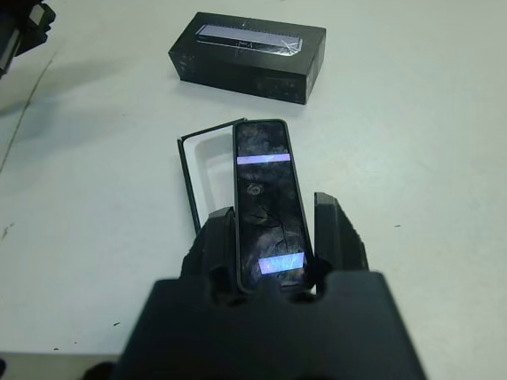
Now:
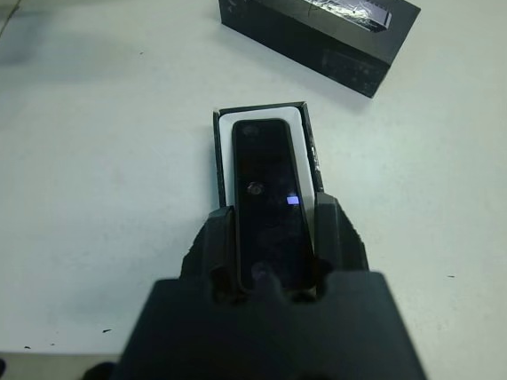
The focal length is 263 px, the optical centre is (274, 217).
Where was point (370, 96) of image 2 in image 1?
[303, 103]
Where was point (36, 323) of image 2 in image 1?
[61, 328]
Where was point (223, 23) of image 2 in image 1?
[181, 79]
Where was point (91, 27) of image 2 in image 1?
[85, 106]
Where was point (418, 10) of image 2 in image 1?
[324, 30]
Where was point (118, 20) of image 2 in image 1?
[104, 96]
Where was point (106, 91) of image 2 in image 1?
[100, 147]
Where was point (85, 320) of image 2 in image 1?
[99, 318]
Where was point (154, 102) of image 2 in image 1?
[136, 146]
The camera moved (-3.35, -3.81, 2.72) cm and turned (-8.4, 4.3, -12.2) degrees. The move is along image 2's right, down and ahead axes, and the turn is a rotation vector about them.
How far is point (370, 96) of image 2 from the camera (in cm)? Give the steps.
Same point in image 1: (303, 103)
Lens distortion: small
With the camera's turn undone = (303, 103) rotated by (8.4, -4.3, 12.2) degrees = (314, 63)
Shift in x = 314 - 370 = -56 px
Pixels from centre = 314 - 274 = 40 px
Depth = (focal length * move right - pixels from centre * move ahead) / shift = (263 * (-3.35) - 40 * 2.72) / (-56) = (-881.05 - 108.8) / (-56) = -989.85 / (-56) = 17.7 cm
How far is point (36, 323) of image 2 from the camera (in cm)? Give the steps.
Same point in image 1: (61, 328)
Lens distortion: small
With the camera's turn undone = (61, 328) rotated by (8.4, -4.3, 12.2) degrees = (20, 241)
Shift in y = 241 - 323 = -82 px
Pixels from centre = 241 - 217 = 24 px
Depth = (focal length * move down - pixels from centre * move ahead) / shift = (263 * (-3.81) - 24 * 2.72) / (-82) = (-1002.03 - 65.28) / (-82) = -1067.31 / (-82) = 13.0 cm
